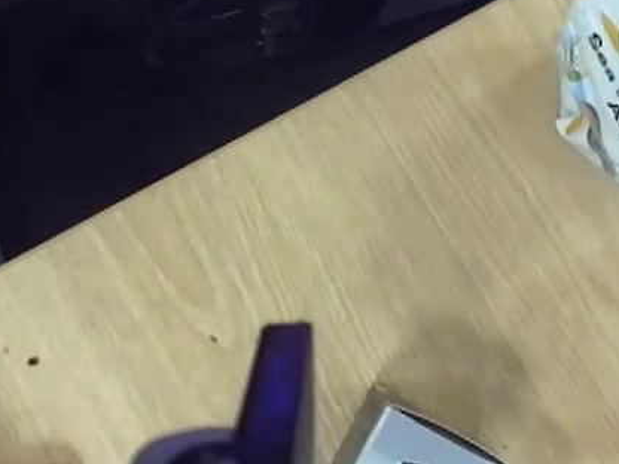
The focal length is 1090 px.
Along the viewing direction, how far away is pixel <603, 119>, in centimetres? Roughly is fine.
Looks like 52 cm.
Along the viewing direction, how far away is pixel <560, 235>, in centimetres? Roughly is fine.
Looks like 59 cm.
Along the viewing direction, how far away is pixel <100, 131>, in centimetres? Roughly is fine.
Looks like 130 cm.
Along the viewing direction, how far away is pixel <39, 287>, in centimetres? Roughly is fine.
Looks like 58 cm.
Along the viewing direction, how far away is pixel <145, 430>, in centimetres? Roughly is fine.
Looks like 58 cm.
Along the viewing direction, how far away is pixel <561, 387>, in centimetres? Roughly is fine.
Looks like 59 cm.
